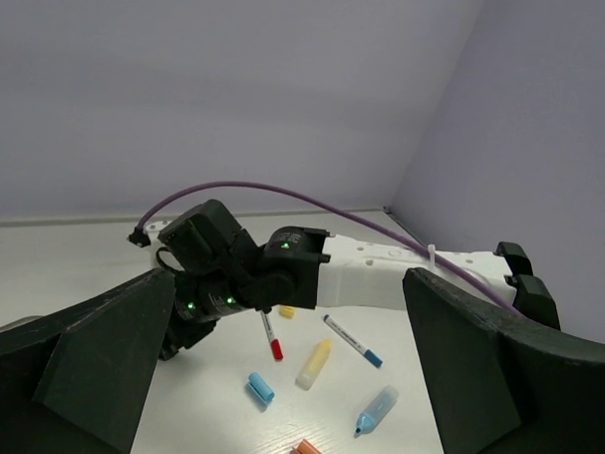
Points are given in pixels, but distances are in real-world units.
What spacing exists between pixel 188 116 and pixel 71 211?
0.932 ft

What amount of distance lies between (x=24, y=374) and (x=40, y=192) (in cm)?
74.1

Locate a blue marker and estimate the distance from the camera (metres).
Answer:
(377, 409), 0.542 metres

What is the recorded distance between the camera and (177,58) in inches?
26.23

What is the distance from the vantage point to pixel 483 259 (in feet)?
1.24

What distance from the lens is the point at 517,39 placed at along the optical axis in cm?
84.7

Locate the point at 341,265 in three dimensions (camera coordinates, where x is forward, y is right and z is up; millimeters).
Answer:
(359, 36, -36)

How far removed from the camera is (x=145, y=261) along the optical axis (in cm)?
66.1

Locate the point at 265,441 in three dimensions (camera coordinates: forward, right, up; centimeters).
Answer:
(46.4, -4.4, -25.9)

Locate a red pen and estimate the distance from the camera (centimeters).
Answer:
(270, 338), 59.8 centimeters

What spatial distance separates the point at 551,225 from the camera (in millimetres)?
814

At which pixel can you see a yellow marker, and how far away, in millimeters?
(315, 363), 574 millimeters

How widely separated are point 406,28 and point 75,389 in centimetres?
93.9

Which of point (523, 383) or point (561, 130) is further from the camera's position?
point (561, 130)

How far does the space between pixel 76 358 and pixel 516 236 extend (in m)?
0.91

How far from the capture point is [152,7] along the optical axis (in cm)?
60.6

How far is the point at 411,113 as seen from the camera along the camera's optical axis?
3.318 ft

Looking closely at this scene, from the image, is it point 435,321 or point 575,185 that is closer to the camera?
point 435,321

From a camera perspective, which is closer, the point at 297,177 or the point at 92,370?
the point at 92,370

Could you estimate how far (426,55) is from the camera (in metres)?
0.92
